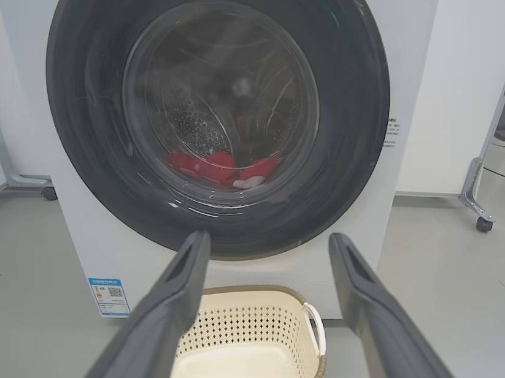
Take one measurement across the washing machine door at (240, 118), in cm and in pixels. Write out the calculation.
Physical span ≈ 48.0 cm
Opposite edges: (53, 118), (387, 118)
Span in the image = 387 − 53 = 334 px
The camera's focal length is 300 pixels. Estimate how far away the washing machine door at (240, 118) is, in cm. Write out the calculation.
Depth = focal length × physical span / span in the image = 300 × 48.0 / 334 = 43.1 cm
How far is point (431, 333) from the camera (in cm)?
68.0
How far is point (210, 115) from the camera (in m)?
0.518
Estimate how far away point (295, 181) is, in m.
0.508
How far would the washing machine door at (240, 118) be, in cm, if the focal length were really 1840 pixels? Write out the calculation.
Depth = focal length × physical span / span in the image = 1840 × 48.0 / 334 = 264.4 cm
